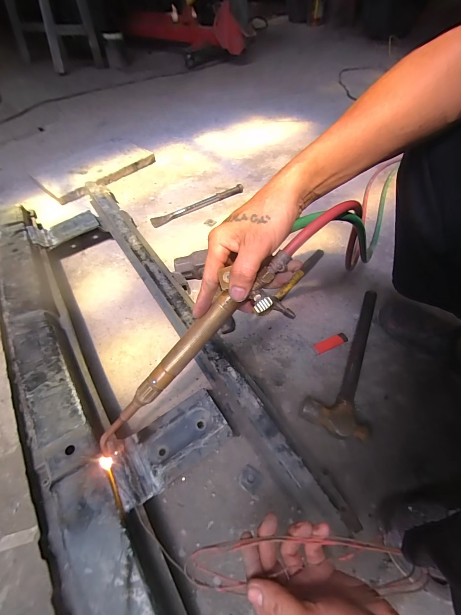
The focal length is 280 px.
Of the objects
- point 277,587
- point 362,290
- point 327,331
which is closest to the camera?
point 277,587

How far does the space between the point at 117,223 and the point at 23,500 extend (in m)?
0.660

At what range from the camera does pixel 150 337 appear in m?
0.653

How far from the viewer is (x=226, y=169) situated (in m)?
1.145

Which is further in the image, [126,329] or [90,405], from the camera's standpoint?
[126,329]

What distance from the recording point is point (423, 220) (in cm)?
39.7

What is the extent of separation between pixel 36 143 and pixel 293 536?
74.47 inches

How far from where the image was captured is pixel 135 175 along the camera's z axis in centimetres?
113.9

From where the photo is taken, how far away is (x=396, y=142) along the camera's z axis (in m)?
0.287

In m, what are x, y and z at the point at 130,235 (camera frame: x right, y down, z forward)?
(-0.272, -0.196, 0.763)

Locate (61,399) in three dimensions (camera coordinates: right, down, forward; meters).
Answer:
(-0.272, 0.148, 0.450)

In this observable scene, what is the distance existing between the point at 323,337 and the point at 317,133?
116.0 centimetres

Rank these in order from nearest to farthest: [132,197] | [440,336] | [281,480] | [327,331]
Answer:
[281,480]
[440,336]
[327,331]
[132,197]

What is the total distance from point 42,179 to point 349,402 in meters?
1.311

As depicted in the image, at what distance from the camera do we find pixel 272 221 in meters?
0.262

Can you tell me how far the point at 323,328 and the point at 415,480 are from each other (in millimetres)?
314

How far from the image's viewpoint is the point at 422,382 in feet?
1.802

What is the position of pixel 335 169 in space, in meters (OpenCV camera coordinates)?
(0.108, -0.142, 0.287)

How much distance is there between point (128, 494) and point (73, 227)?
723 mm

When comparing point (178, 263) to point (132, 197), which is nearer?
point (178, 263)

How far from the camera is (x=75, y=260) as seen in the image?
83.6 cm

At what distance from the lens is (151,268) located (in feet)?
2.215

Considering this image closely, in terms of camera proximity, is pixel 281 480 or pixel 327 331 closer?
pixel 281 480
